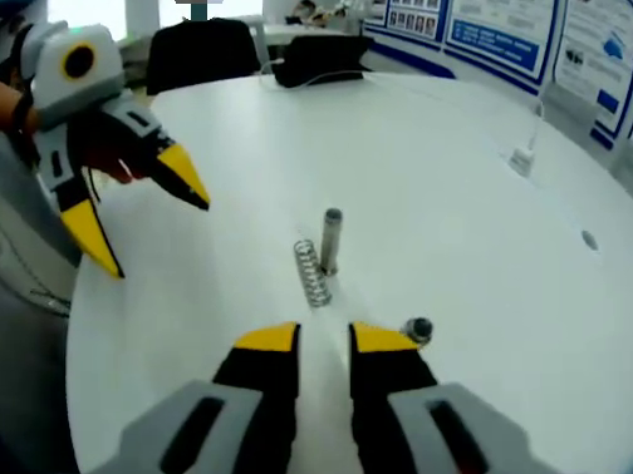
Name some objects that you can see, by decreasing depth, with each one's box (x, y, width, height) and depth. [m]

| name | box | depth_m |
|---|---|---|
| gray plastic chair | [232, 15, 41, 59] | 1.095 |
| white power adapter | [509, 147, 26, 31] | 0.323 |
| metal spring | [294, 240, 38, 67] | 0.183 |
| small metal cylinder | [320, 208, 23, 68] | 0.157 |
| small metal cylinder | [401, 317, 32, 29] | 0.105 |

